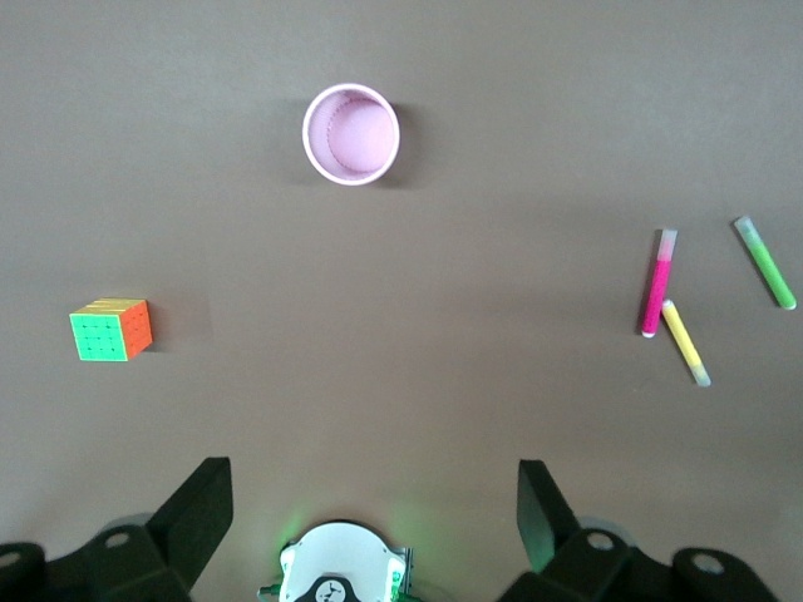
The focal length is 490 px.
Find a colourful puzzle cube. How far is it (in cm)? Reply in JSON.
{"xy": [113, 326], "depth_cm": 56.0}
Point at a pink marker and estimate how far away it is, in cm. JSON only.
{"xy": [668, 237], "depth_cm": 55.7}
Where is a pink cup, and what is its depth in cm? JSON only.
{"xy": [349, 122], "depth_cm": 52.9}
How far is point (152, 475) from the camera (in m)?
0.701
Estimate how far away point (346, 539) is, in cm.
70.2
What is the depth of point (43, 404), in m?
0.667
